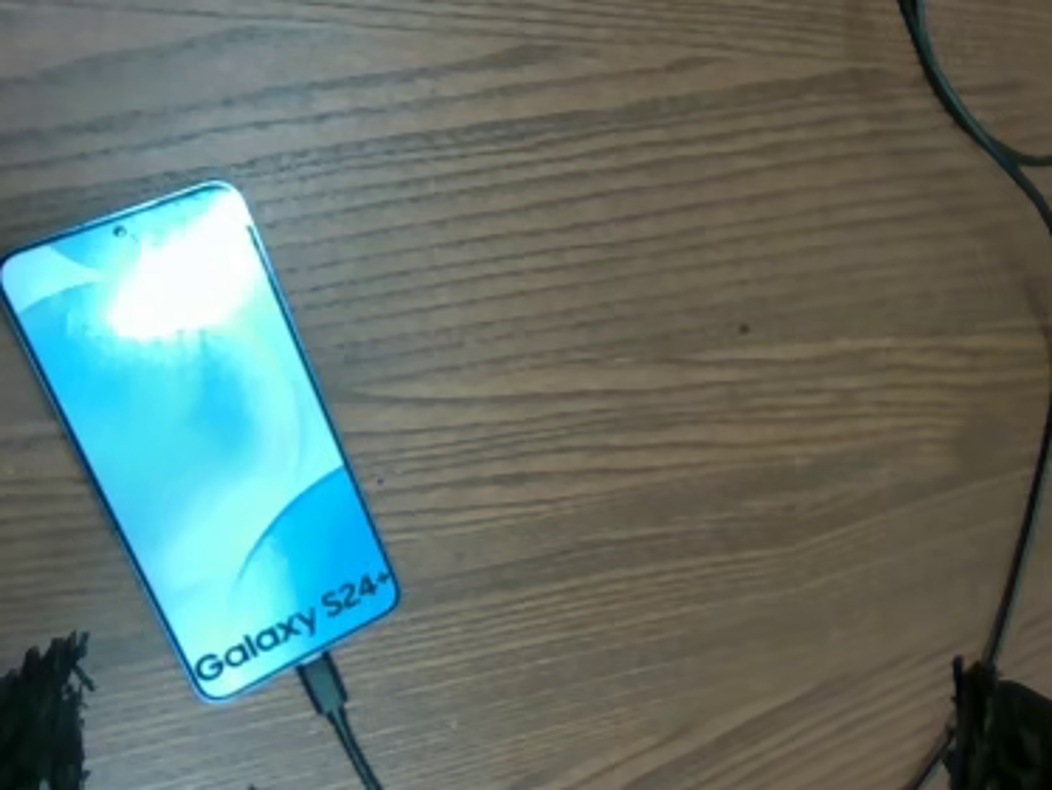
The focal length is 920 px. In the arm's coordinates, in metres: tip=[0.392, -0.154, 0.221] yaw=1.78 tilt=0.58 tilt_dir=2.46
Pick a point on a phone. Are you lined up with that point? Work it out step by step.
Phone: at (145, 306)
Spot straight below the gripper: (208, 435)
Gap right in the picture ≈ -0.017 m
Gap up in the picture ≈ 0.041 m
Picture right, in the arm's axes = (cos(yaw), sin(yaw)) = (cos(1.78), sin(1.78)) = (-0.208, 0.978)
Picture up, in the arm's axes = (-sin(yaw), cos(yaw)) = (-0.978, -0.208)
Move = gap right * picture right + gap up * picture up = -0.017 * (-0.208, 0.978) + 0.041 * (-0.978, -0.208) = (-0.037, -0.025) m
Target = tip + move = (0.392, -0.154) + (-0.037, -0.025) = (0.355, -0.179) m
Length of the move = sqrt((-0.037)^2 + (-0.025)^2) = 0.045 m
Lined up (within 0.02 m)? 0.045 >= 0.02, so no
